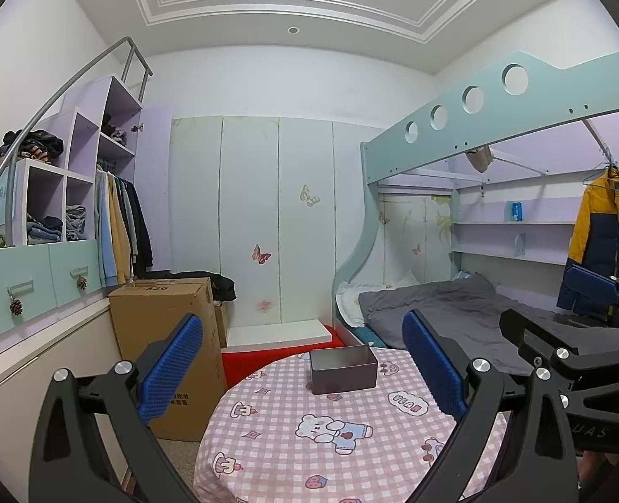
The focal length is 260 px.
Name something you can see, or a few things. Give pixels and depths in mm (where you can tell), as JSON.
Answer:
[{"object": "red block", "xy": [252, 362], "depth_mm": 1345}, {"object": "white slab", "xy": [276, 334], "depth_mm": 1560}, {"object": "grey mattress", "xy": [433, 309], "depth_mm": 1417}, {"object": "small grey box", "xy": [343, 369], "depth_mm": 489}, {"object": "tall cardboard box", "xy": [165, 329]}, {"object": "round table", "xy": [285, 453], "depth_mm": 316}]

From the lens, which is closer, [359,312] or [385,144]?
[385,144]

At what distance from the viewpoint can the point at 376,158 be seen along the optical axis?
5.212 ft

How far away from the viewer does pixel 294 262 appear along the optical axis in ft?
5.713

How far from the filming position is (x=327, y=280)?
180.6cm

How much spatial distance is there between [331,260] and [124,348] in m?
1.400

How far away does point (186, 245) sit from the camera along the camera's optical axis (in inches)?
61.22

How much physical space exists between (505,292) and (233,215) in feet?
6.746

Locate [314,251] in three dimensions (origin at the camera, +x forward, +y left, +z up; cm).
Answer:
(176.6, -3.4, 0.2)

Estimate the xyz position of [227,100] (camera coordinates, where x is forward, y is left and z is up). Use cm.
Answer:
(154.1, 58.7, 107.9)

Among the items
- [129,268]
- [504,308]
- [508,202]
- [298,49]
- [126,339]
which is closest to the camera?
[126,339]

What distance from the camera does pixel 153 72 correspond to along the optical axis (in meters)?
1.354

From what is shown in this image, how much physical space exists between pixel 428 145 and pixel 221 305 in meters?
1.386

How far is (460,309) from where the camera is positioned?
134.1 centimetres

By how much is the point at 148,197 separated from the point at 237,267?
0.765 meters

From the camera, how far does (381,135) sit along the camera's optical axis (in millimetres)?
1475

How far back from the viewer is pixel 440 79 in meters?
1.878

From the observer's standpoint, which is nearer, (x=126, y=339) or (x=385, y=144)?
(x=126, y=339)
